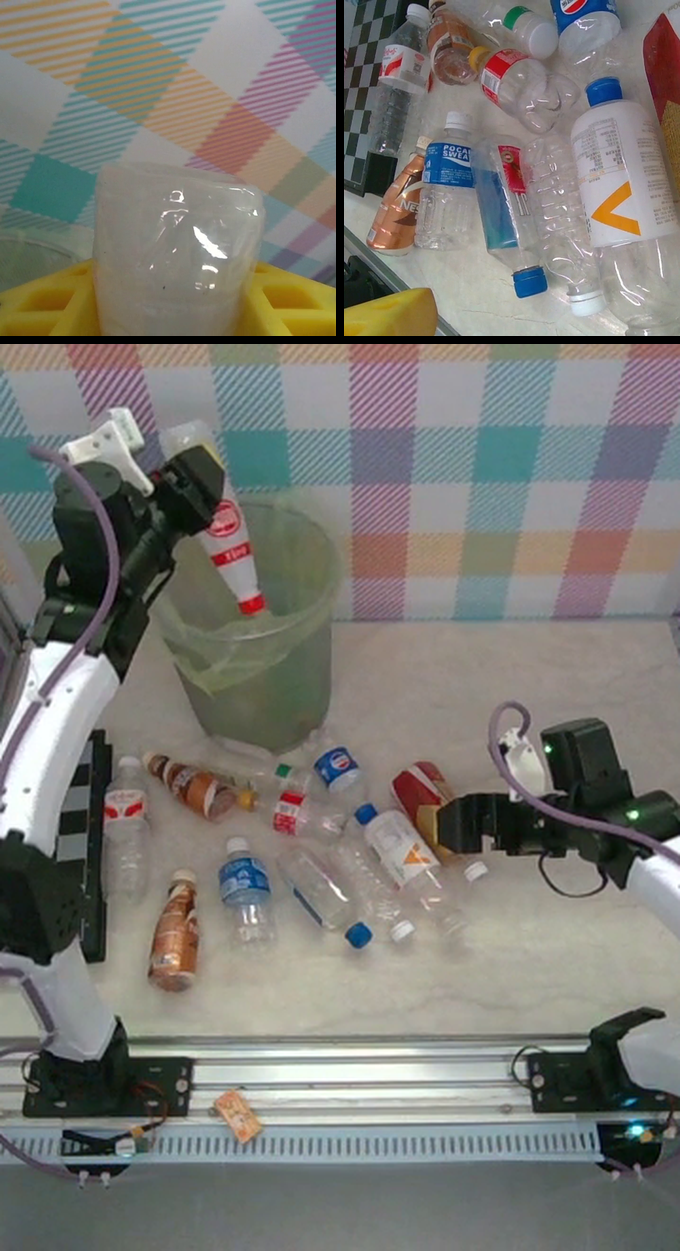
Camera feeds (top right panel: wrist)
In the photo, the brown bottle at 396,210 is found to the left of the gripper.
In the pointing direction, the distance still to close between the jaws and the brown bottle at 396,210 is 272 millimeters.
